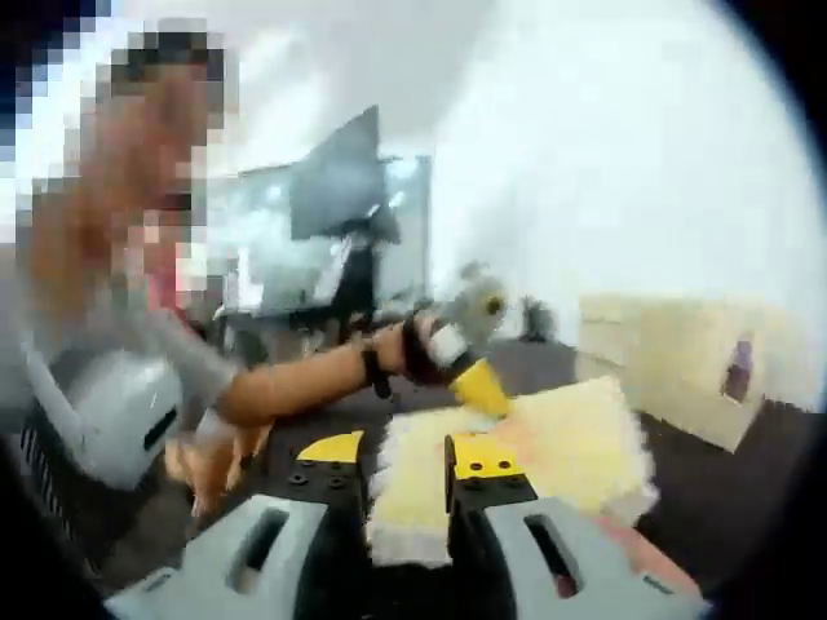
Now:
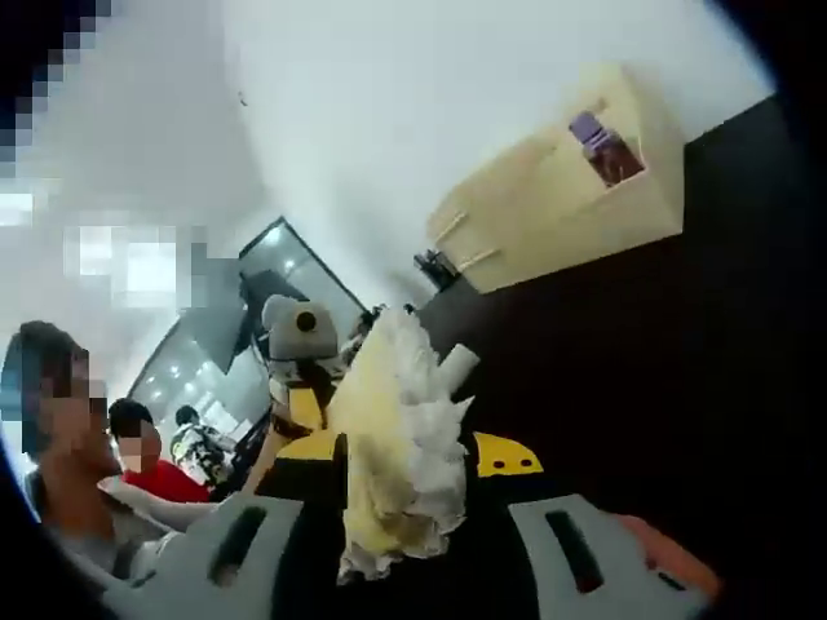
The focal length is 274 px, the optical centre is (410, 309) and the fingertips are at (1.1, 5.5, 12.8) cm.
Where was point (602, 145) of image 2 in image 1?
[743, 368]
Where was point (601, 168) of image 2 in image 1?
[731, 381]
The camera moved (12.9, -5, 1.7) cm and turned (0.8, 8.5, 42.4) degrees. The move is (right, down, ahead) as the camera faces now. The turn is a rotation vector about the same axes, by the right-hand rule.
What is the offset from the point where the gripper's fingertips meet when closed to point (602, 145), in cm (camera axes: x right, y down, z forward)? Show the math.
Match in image 1: (743, 368)
Lens distortion: too large to triangulate
Estimated depth ≈ 14.1 cm
Right of the camera ≈ 14.6 cm
Down from the camera ≈ -12.5 cm
Offset = (right, down, depth) - fingertips = (14.6, -12.5, 14.1) - (1.1, 5.5, 12.8) = (13.5, -18.0, 1.3) cm
If I closed now, would that point be between the fingertips? no
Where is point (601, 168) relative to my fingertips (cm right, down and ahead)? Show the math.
Match in image 1: (731, 381)
Lens distortion: too large to triangulate
Estimated depth ≈ 15.8 cm
Right of the camera ≈ 15.3 cm
Down from the camera ≈ -11.3 cm
Offset = (right, down, depth) - fingertips = (15.3, -11.3, 15.8) - (1.1, 5.5, 12.8) = (14.2, -16.8, 3.0) cm
If I closed now, would that point be between the fingertips? no
